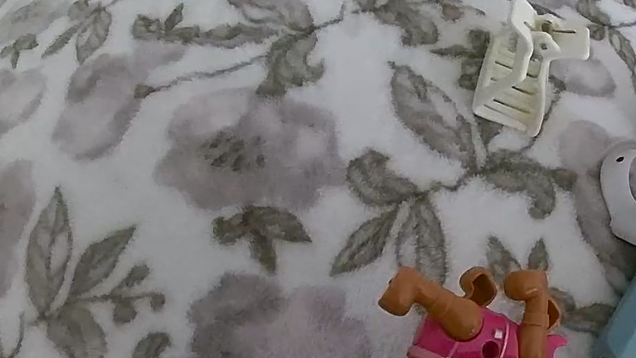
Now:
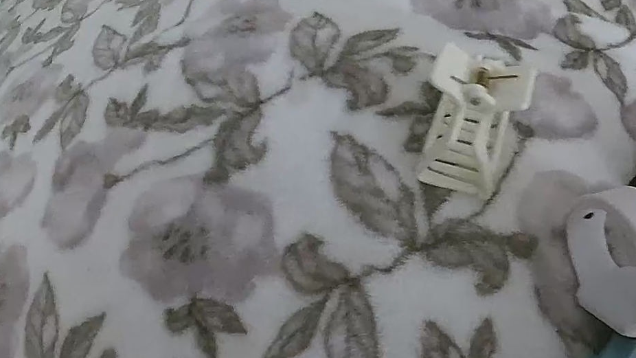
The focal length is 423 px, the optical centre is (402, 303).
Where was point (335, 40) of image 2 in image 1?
out of view
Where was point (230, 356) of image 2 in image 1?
[292, 266]
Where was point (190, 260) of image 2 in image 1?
[245, 168]
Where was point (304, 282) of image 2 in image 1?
[372, 194]
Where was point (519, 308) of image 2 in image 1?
[566, 232]
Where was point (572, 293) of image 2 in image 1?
[606, 225]
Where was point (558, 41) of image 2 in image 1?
[579, 14]
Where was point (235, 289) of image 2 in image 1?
[299, 198]
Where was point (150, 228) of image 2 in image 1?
[194, 136]
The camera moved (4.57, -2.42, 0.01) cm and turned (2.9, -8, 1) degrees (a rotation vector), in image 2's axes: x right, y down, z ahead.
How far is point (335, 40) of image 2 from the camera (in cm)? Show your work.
In image 1: out of view, so can't triangulate
Estimated depth: about 17.8 cm
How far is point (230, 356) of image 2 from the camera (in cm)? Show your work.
In image 1: (292, 266)
Lens distortion: too large to triangulate
Estimated depth: about 14.5 cm
